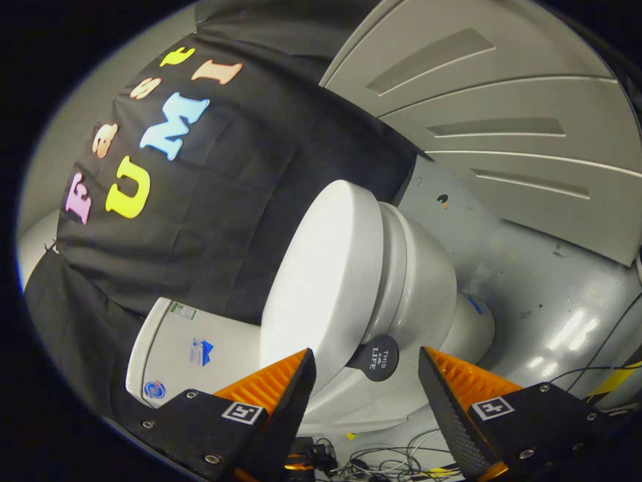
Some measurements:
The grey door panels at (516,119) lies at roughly 13.9 centimeters from the camera.
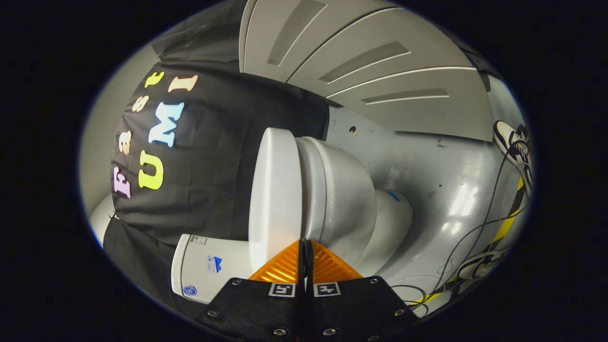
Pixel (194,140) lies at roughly 80.0 centimeters from the camera.
